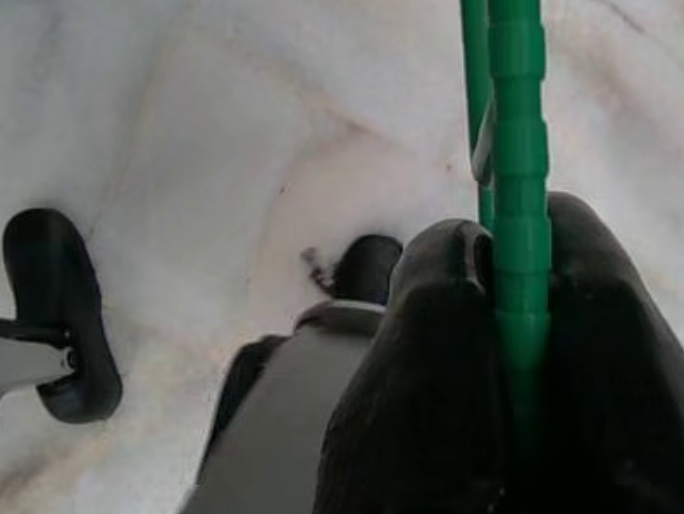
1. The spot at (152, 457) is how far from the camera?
That's 668mm.
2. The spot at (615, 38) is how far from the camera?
That's 611mm.
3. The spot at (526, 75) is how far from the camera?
That's 65mm.
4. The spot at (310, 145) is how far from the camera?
That's 634mm.
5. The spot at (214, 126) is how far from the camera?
That's 640mm.
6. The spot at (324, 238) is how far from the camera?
That's 638mm.
